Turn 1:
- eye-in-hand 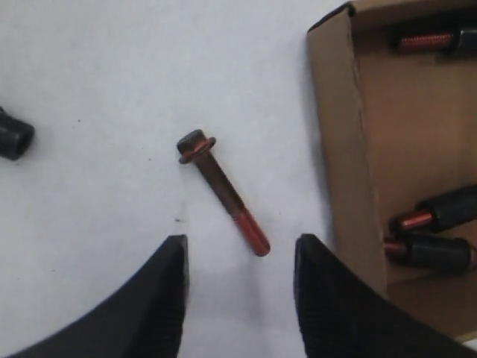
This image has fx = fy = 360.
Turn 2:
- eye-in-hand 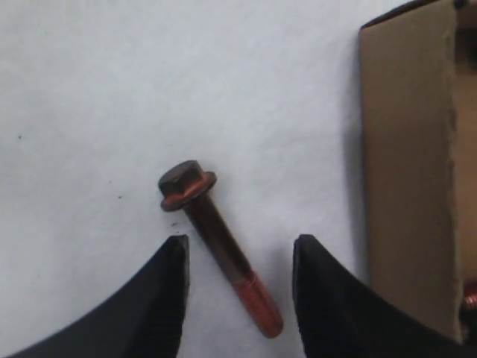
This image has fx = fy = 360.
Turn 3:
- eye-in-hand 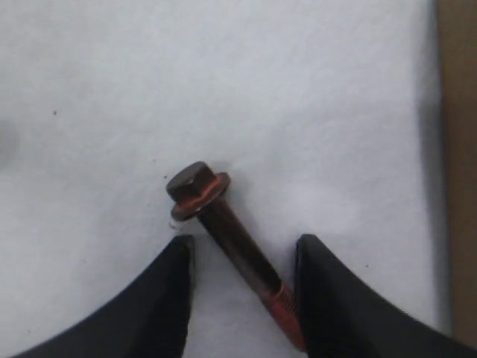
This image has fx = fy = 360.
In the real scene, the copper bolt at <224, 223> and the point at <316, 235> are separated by 3.7 cm, point to point.
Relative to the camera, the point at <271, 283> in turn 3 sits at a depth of 11.5 cm.
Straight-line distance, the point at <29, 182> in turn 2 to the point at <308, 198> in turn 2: 10.3 cm.
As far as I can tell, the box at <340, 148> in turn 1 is 17.5 cm from the camera.
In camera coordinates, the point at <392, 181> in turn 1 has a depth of 21.0 cm.
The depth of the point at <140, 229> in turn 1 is 19.1 cm.
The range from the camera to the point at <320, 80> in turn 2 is 13.9 cm.
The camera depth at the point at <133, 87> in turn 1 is 18.0 cm.
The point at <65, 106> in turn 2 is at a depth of 12.5 cm.
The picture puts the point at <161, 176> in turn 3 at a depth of 11.8 cm.
